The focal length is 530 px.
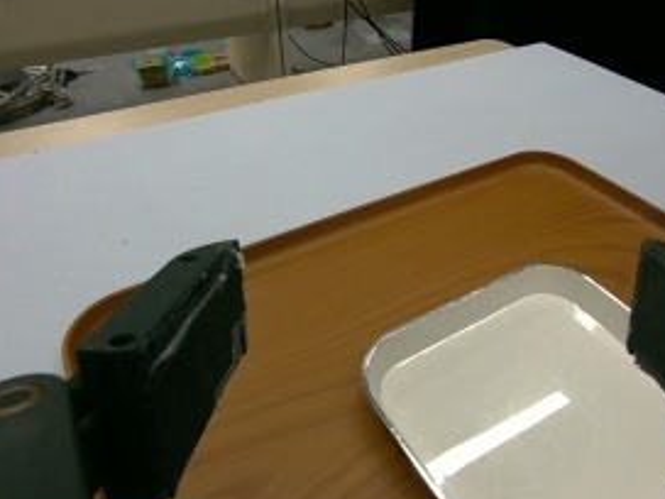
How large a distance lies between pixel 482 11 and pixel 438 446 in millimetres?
1439

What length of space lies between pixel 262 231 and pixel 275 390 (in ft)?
0.448

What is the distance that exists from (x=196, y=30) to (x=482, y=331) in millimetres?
1481

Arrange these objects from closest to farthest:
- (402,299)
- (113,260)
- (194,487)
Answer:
(194,487) < (402,299) < (113,260)

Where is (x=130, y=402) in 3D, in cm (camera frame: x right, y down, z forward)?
(-2.4, 1.9, 6.9)

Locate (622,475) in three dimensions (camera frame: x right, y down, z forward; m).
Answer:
(0.130, 0.102, 0.227)

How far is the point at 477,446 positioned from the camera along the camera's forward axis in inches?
9.57

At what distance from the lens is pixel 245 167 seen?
45.0 centimetres

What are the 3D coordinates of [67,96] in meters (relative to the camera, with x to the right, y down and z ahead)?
(-1.025, -0.599, 2.180)

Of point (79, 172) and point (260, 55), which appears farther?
point (260, 55)

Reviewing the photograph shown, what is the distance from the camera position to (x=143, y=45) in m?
1.495

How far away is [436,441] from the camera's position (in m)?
0.247

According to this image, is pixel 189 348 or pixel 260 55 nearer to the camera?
pixel 189 348

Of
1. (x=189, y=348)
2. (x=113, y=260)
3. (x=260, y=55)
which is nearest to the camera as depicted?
(x=189, y=348)

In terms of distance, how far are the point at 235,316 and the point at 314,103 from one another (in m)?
0.473

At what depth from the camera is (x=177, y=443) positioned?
7.5cm

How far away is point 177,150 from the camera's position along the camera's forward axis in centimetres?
47.5

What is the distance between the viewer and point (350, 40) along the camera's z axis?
2.027 metres

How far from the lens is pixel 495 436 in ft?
0.808

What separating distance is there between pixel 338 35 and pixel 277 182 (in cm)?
194.1

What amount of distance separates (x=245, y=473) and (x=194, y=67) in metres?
2.352

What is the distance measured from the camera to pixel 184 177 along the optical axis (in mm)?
440
